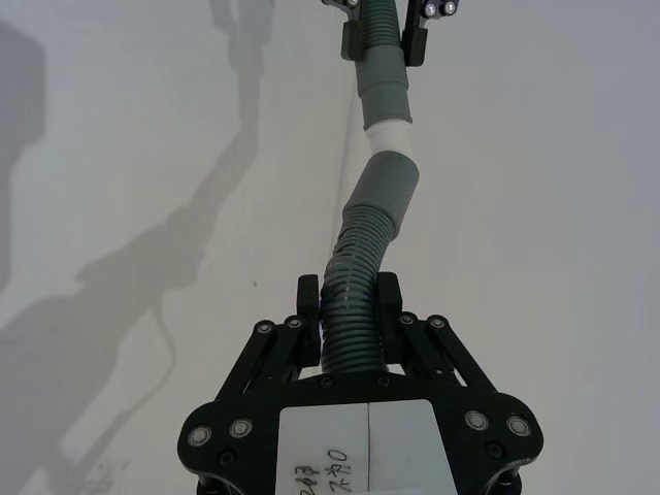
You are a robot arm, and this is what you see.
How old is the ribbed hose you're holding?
Can't tell its age from a photo.
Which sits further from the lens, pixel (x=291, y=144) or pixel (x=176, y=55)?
Pixel (x=291, y=144).
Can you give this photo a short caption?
Two black grippers hold grey ribbed hoses end to end above a pale surface.
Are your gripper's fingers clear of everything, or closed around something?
Closed around a ribbed hose.
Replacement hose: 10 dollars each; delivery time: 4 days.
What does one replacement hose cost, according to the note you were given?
One replacement hose costs 10 dollars.
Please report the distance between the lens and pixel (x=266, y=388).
11.5 cm.
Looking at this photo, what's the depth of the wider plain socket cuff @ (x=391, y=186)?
17.5 cm.
